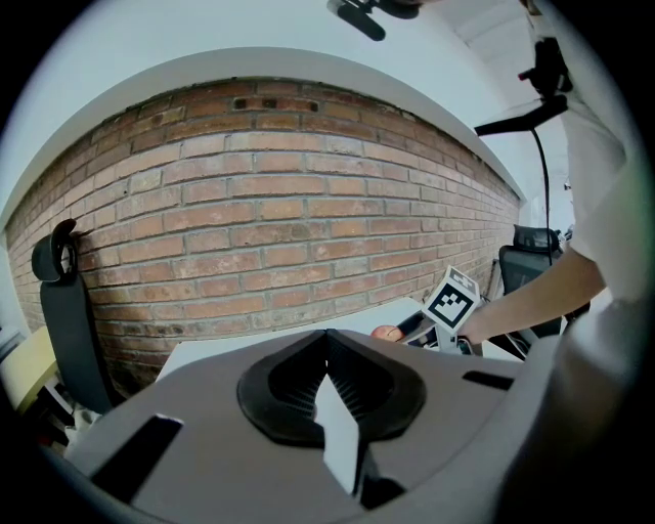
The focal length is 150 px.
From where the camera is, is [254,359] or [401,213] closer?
[254,359]

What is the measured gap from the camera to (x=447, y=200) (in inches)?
21.87

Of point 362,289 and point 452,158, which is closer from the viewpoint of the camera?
point 362,289

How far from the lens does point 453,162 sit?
533 millimetres

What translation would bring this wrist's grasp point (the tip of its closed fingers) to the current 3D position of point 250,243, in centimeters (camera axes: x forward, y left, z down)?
(24.1, 19.2, -9.4)

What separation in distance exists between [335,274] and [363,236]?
0.466 feet

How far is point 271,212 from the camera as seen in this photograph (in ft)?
1.158

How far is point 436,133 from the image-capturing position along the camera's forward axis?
1.535 feet

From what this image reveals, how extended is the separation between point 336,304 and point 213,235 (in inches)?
15.19

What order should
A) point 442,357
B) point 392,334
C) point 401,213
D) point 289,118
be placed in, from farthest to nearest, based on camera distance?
point 401,213 → point 289,118 → point 392,334 → point 442,357

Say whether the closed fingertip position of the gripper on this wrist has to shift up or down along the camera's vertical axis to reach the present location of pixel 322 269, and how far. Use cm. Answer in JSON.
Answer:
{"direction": "up", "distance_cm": 2.6}

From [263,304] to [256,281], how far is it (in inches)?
2.62

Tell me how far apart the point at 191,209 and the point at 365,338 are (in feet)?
1.402

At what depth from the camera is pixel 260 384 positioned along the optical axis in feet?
0.171

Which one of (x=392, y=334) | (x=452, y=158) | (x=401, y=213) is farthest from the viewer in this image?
(x=452, y=158)

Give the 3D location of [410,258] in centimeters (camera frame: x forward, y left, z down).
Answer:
(53.3, -31.4, -0.5)

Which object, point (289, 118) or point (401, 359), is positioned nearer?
point (401, 359)

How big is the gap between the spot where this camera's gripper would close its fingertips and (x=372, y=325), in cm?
37.3

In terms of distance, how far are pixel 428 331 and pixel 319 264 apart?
298 mm

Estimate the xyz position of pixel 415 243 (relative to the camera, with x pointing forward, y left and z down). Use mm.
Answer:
(525, -328, -62)

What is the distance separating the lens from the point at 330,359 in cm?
9.7

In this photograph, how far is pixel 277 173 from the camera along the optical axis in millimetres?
337

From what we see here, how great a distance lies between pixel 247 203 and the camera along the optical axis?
329 mm

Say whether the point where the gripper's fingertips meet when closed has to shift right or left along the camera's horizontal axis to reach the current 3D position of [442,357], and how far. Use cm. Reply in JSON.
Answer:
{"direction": "right", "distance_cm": 5.5}

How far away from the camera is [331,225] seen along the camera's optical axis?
40.9cm

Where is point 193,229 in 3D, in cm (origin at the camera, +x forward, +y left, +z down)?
(29.7, 31.3, -7.1)

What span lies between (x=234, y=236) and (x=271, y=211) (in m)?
0.108
